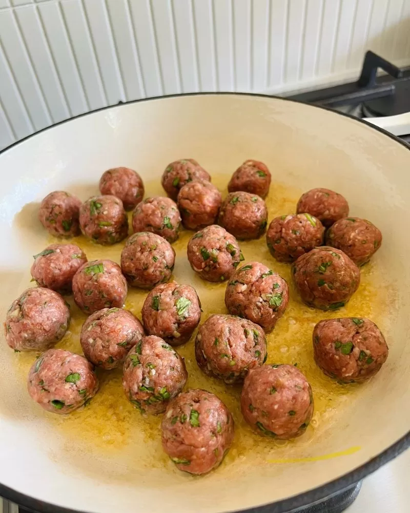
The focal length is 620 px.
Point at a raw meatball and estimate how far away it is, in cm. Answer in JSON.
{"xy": [197, 431], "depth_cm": 30.8}
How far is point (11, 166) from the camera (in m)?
0.44
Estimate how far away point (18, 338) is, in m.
0.36
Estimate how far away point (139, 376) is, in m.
0.33
